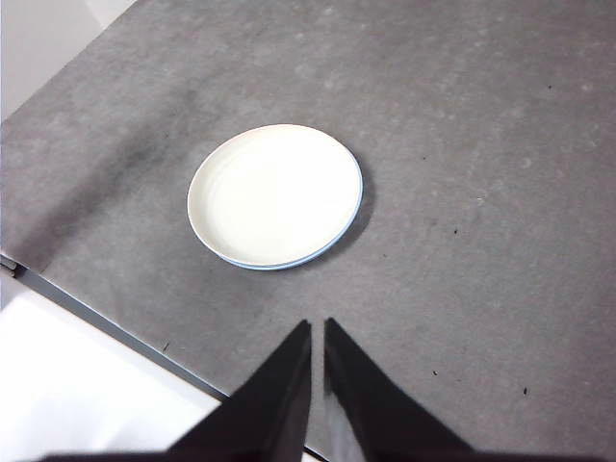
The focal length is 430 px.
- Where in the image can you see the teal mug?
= Not visible.
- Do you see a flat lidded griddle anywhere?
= No.
- Range to pixel (320, 355) in m?
= 0.420
